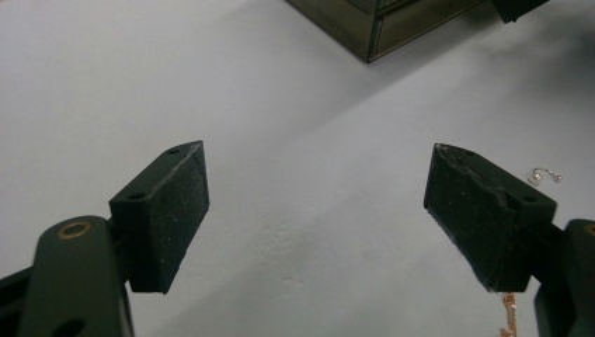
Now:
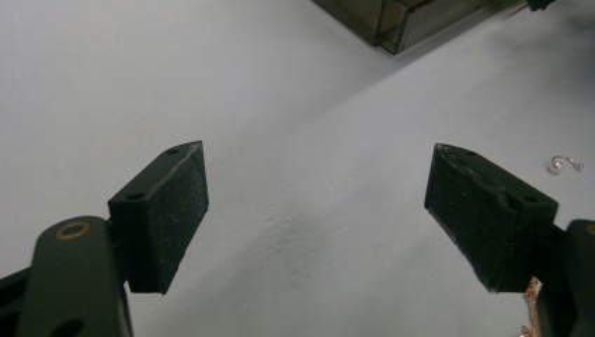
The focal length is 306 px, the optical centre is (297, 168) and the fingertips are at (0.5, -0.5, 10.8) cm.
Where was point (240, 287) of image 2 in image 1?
[237, 291]
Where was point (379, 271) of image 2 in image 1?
[368, 277]
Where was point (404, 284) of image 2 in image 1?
[392, 289]
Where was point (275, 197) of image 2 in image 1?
[271, 206]
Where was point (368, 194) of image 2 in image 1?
[358, 203]
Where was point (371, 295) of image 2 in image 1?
[360, 300]
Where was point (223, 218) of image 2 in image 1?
[222, 226]
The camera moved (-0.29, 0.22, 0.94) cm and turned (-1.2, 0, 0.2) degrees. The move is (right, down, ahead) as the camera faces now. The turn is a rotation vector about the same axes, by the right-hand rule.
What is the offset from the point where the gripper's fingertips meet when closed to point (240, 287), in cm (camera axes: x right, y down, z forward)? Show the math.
Same point in image 1: (237, 291)
Lens distortion: small
With the camera's turn undone = (237, 291) rotated by (1.2, 0, -0.2) degrees = (238, 284)
Parallax in y = 284 - 287 = -3 px, too small to triangulate
Depth by eye: about 13.1 cm
Right of the camera = (x - centre x) * depth / focal length = (240 - 297) * 13.1 / 306 = -2.4 cm
Down from the camera = (y - centre y) * depth / focal length = (287 - 168) * 13.1 / 306 = 5.1 cm
Offset = (right, down, depth) - fingertips = (-2.4, 5.1, 13.1) - (0.5, -0.5, 10.8) = (-2.9, 5.6, 2.3) cm
Would closing now pinch that exact spot? no
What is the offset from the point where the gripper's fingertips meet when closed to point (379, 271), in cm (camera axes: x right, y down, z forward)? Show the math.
Same point in image 1: (368, 277)
Lens distortion: small
With the camera's turn undone = (368, 277) rotated by (1.2, 0, -0.2) degrees = (368, 270)
Parallax in x = 368 - 379 = -11 px
Pixels from centre = 368 - 297 = 71 px
Depth = (focal length * move right - pixels from centre * move ahead) / parallax = (306 * (-0.29) - 71 * 0.94) / (-11) = (-88.74 - 66.74) / (-11) = -155.48 / (-11) = 14.1 cm
Right of the camera = (x - centre x) * depth / focal length = (379 - 297) * 14.1 / 306 = 3.8 cm
Down from the camera = (y - centre y) * depth / focal length = (271 - 168) * 14.1 / 306 = 4.7 cm
Offset = (right, down, depth) - fingertips = (3.8, 4.7, 14.1) - (0.5, -0.5, 10.8) = (3.3, 5.2, 3.3) cm
Would closing now pinch that exact spot? no
